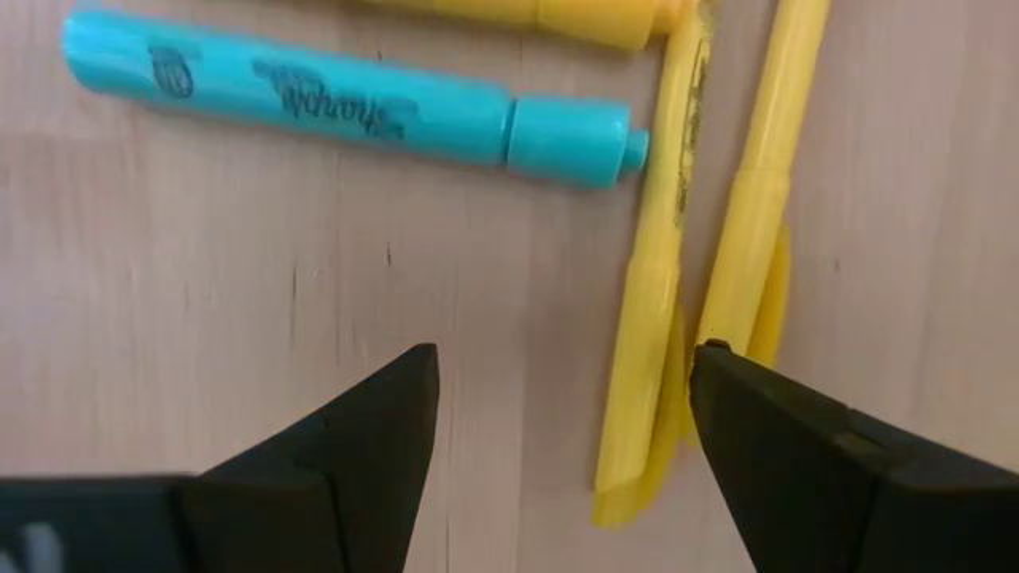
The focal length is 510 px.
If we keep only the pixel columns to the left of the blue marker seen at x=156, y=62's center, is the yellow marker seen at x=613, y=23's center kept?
No
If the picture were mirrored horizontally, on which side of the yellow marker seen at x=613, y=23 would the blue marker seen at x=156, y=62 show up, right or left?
Right
